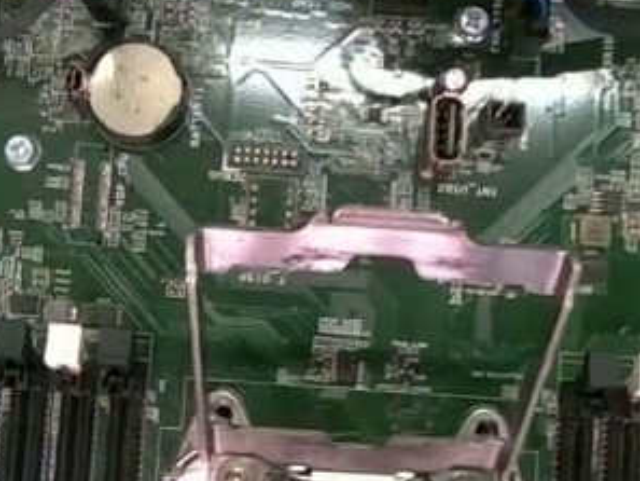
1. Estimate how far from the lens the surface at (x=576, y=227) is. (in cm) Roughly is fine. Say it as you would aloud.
nineteen centimetres
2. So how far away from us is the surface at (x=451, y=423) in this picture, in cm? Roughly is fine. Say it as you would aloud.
eighteen centimetres
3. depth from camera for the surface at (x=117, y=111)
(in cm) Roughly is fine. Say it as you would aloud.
eighteen centimetres
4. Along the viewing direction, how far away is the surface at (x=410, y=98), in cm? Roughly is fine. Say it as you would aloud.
nineteen centimetres
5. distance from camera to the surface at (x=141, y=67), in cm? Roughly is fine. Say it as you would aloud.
eighteen centimetres
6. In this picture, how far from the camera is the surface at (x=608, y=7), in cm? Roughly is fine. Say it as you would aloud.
eighteen centimetres
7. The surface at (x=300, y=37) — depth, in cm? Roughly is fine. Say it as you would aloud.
nineteen centimetres
